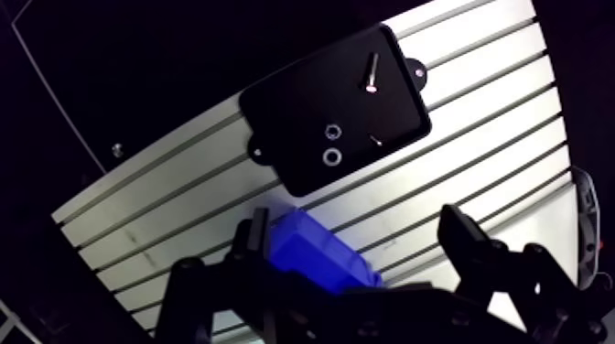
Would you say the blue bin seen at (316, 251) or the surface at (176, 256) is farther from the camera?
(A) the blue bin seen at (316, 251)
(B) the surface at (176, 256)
(B) the surface at (176, 256)
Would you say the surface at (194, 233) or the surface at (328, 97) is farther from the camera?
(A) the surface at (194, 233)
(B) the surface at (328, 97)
(A) the surface at (194, 233)
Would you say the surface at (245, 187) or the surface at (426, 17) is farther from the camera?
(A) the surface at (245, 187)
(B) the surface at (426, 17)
(A) the surface at (245, 187)
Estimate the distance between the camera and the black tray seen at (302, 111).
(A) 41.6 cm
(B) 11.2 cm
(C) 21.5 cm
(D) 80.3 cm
(A) 41.6 cm
